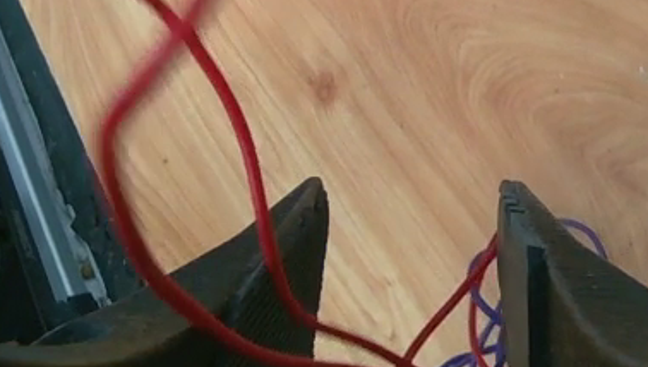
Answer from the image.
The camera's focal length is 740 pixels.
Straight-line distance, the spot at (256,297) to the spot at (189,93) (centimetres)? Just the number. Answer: 26.4
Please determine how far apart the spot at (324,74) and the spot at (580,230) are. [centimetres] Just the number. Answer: 12.5
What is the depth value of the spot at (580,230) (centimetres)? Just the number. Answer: 21.7
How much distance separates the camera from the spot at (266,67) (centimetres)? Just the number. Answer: 31.7
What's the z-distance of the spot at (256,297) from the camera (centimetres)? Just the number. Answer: 9.2
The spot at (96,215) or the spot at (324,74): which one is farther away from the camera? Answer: spot at (96,215)
